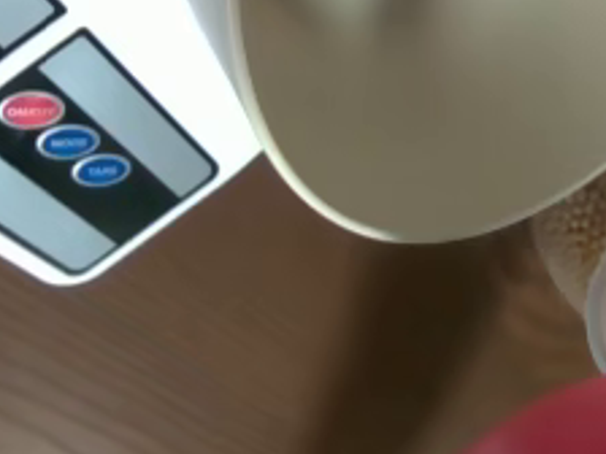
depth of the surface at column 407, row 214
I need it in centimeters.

19.9

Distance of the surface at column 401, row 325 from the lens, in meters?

0.432

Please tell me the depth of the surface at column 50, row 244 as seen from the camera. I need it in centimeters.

26.0

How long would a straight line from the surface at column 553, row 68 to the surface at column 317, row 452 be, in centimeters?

28.7

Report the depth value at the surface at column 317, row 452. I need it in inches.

18.4

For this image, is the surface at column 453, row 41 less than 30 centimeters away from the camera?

Yes.

